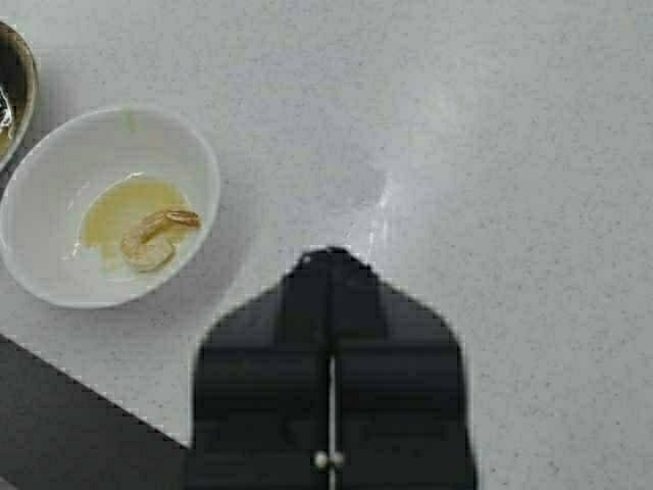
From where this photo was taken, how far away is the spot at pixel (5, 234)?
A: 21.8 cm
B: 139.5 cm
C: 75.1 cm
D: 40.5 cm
D: 40.5 cm
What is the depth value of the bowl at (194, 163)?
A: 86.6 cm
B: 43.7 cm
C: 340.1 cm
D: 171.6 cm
B: 43.7 cm
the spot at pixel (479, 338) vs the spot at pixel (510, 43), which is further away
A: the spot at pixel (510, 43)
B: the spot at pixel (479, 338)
A: the spot at pixel (510, 43)
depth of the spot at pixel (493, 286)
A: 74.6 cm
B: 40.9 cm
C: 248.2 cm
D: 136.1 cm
B: 40.9 cm
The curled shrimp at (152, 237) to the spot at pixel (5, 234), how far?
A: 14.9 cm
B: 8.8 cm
B: 8.8 cm
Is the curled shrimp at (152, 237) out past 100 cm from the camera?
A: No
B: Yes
A: No
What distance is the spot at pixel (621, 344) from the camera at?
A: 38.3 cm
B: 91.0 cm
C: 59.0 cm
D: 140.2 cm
A: 38.3 cm
